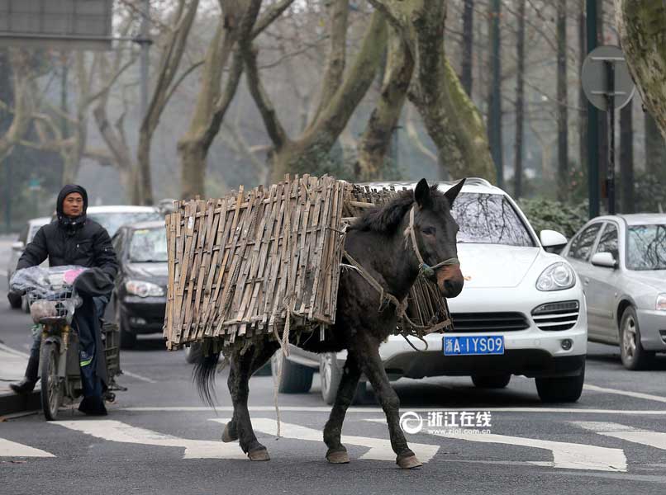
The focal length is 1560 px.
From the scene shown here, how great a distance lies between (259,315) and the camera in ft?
30.5

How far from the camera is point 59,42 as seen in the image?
31.9 meters

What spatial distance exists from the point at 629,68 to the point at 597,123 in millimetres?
8397

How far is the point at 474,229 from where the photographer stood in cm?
1348

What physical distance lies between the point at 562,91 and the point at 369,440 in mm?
34190

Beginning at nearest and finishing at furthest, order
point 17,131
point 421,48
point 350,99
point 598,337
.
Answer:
point 598,337 → point 421,48 → point 350,99 → point 17,131

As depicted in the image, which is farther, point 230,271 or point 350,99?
point 350,99

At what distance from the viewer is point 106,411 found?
41.1ft

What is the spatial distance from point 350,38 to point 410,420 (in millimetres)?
42913

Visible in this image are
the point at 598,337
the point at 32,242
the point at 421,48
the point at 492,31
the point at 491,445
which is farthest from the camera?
the point at 492,31

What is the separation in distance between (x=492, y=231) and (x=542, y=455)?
4.24m

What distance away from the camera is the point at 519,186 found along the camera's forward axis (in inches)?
1879

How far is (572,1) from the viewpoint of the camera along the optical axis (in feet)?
135

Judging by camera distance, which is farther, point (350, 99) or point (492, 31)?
point (492, 31)

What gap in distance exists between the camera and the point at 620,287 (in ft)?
53.9

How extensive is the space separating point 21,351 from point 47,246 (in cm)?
786

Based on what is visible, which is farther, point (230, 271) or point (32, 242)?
point (32, 242)

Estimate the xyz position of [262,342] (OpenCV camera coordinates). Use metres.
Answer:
(-0.44, 0.59, 9.75)

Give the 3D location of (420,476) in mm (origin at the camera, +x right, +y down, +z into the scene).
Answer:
(485, 1276, 8711)

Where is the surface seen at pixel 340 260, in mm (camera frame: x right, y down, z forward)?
(47, 76, 9305)

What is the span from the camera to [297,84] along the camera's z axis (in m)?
70.1

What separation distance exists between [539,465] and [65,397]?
4.69 meters

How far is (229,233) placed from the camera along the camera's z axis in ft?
31.9
